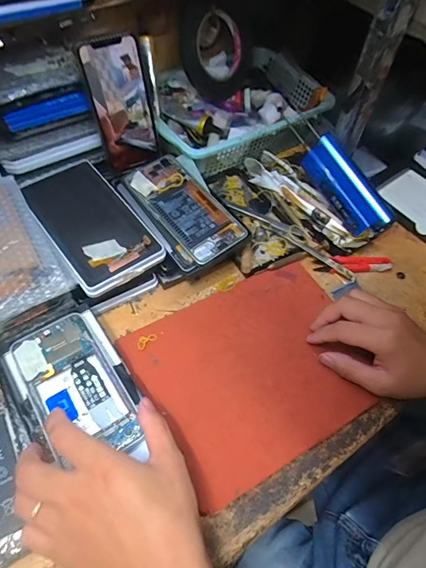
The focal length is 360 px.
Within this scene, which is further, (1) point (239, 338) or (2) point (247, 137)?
(2) point (247, 137)

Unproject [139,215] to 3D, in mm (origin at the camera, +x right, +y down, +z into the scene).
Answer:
(-89, -81, 449)

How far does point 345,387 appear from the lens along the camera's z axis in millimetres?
377

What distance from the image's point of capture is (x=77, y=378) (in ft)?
1.116

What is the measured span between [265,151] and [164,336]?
1.049 feet

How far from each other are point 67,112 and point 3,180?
0.354 feet

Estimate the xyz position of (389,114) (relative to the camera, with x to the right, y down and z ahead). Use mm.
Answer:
(406, -387, 871)

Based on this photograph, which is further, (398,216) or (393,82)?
(393,82)

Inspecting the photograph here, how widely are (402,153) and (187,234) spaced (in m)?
0.552

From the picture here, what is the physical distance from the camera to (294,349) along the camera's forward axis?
1.315ft

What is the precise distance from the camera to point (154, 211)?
44.4 cm

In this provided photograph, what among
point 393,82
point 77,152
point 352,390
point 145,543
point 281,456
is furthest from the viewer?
point 393,82

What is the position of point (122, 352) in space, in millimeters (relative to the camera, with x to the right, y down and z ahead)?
(-99, 76, 393)

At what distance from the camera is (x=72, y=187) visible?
44.8 cm

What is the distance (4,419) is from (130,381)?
0.379 ft

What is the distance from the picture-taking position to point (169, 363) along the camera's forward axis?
385 millimetres

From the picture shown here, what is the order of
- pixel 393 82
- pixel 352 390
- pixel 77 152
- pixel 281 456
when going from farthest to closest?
pixel 393 82 > pixel 77 152 > pixel 352 390 > pixel 281 456

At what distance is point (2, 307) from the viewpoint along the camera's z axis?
0.326 meters

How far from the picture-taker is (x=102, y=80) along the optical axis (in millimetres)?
429

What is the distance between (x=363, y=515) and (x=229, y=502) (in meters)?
0.229

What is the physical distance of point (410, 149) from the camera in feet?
2.425

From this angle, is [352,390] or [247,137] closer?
[352,390]

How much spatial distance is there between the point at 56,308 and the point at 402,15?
18.07 inches
